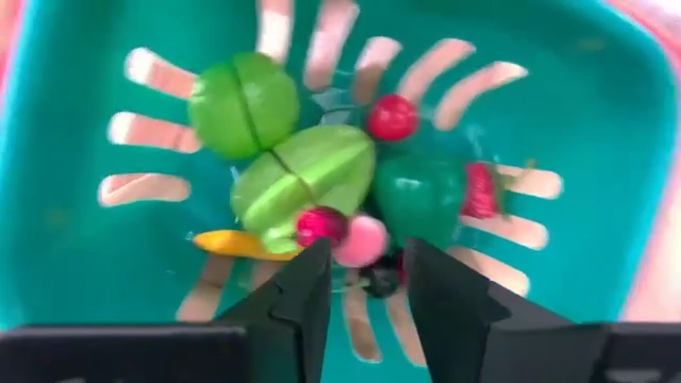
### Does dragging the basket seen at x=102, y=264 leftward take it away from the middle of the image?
Yes

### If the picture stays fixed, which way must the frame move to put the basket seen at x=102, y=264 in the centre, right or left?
Left

